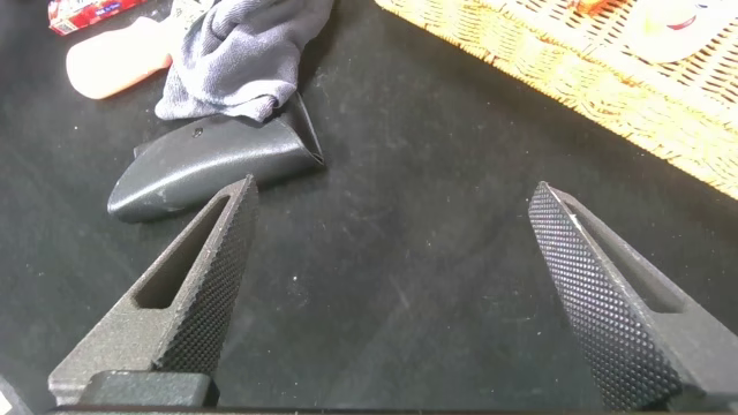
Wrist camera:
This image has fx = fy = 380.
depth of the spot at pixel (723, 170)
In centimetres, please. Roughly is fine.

23 centimetres

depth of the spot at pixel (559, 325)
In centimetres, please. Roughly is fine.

25 centimetres

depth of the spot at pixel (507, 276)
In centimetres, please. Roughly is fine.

26 centimetres

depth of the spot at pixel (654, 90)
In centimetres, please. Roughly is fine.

20 centimetres

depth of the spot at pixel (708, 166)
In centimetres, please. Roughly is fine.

23 centimetres

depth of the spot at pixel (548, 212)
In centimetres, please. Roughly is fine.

11 centimetres

